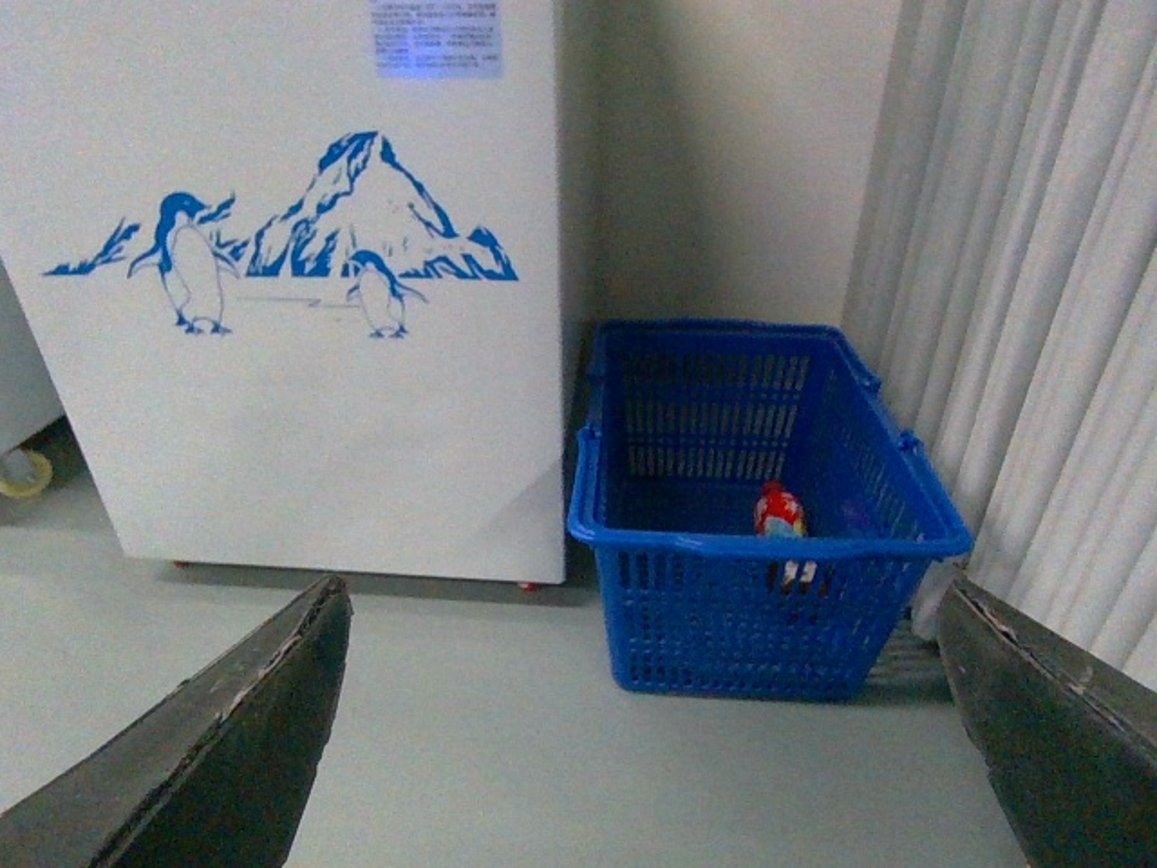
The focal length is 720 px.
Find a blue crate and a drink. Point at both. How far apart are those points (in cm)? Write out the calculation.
Blue crate: pixel (761, 604), depth ~ 67.7 cm
Drink: pixel (780, 510), depth ~ 88.5 cm
Offset across the image ~ 10.2 cm
Depth offset = 88.5 - 67.7 = 20.8 cm
Straight-line distance = sqrt(offset across the image**2 + depth offset**2) = sqrt(10.2**2 + 20.8**2) = 23.2 cm
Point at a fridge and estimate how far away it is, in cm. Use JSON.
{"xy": [290, 273], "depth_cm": 64.1}
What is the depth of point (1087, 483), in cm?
53.1
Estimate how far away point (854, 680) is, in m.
0.723
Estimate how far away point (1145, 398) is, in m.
0.472
